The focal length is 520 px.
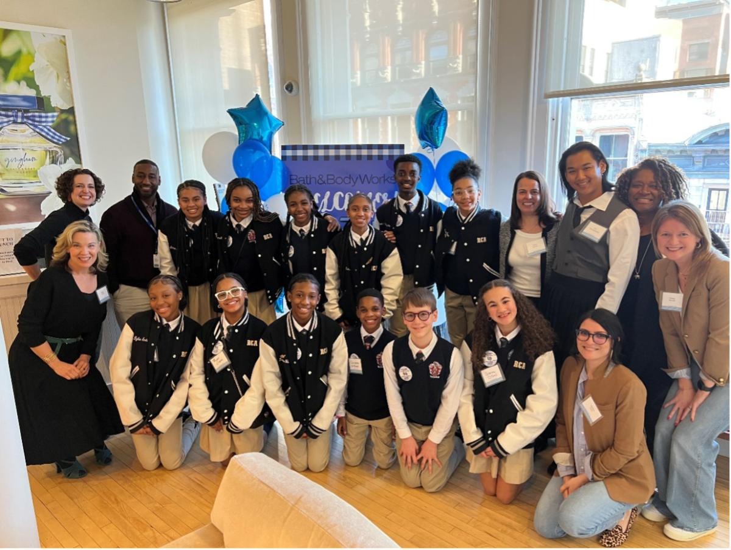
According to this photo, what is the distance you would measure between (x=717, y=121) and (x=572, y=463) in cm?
189

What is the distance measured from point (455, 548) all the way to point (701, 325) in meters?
1.33

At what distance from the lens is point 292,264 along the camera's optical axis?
315 cm

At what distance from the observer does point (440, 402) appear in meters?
2.58

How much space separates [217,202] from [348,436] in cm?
232

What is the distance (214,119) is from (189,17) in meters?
0.91

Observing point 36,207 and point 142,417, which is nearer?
point 142,417

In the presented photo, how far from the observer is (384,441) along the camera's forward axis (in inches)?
108

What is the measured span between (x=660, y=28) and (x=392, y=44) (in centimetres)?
180

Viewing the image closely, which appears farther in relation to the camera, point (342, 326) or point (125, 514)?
point (342, 326)

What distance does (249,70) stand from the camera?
15.2 ft

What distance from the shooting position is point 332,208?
148 inches

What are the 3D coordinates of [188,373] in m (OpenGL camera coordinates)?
(-0.97, -0.54, -2.83)

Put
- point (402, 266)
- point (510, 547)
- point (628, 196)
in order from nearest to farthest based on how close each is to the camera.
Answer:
1. point (510, 547)
2. point (628, 196)
3. point (402, 266)

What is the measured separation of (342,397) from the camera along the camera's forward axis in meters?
2.81

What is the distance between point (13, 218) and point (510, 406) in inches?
141

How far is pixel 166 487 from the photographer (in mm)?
2641

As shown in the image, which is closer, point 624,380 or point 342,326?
point 624,380

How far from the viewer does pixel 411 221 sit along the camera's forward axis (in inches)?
121

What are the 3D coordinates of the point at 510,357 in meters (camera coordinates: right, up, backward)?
(0.68, -0.39, -2.45)

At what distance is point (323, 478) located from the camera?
8.87ft

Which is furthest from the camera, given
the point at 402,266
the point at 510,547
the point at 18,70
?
the point at 18,70

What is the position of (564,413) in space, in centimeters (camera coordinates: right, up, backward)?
(91, -63, -237)
